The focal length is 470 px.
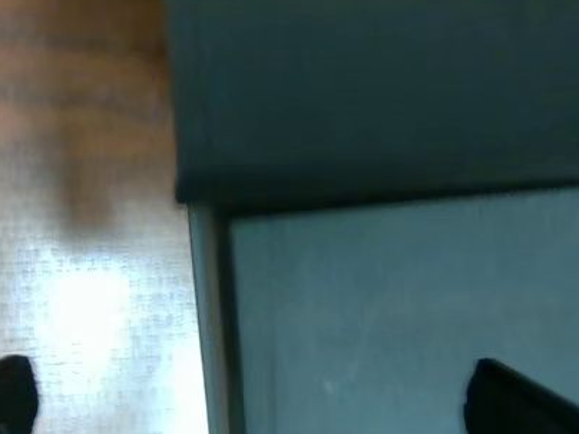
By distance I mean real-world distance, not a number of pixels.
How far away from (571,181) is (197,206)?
0.406 ft

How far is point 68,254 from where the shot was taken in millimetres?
133

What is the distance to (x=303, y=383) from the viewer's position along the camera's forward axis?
0.533ft

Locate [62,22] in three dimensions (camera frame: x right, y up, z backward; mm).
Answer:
(-60, 51, -116)

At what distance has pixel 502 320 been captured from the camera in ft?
0.565

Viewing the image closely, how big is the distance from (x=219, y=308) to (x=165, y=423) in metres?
0.047

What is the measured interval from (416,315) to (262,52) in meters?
0.101

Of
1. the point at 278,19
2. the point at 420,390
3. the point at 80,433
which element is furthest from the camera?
the point at 420,390

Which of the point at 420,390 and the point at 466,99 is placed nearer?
the point at 466,99

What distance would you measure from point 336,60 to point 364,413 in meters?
0.122

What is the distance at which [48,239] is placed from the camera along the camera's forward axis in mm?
131

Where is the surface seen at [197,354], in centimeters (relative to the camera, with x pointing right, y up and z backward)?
(-3.1, -4.5, -15.2)

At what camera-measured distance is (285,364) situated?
15.9 cm

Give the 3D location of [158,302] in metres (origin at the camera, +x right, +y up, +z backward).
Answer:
(-0.041, -0.027, -0.144)

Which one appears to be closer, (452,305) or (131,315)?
(131,315)

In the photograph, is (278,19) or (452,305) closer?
(278,19)

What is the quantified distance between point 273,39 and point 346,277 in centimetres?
7.7

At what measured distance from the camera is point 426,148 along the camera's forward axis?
0.149 m

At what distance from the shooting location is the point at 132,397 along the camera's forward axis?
151 millimetres

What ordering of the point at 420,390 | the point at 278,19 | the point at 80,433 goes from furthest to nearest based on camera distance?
the point at 420,390, the point at 80,433, the point at 278,19

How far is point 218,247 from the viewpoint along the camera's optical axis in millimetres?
143

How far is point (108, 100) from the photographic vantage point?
12.4 centimetres
